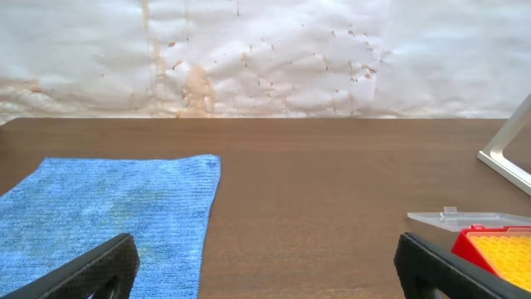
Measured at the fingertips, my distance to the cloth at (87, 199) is 36.1 cm.
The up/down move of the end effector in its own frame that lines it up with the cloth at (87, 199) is 15.0 cm down.
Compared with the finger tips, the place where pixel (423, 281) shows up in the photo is lower.
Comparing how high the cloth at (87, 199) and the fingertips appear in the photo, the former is higher.
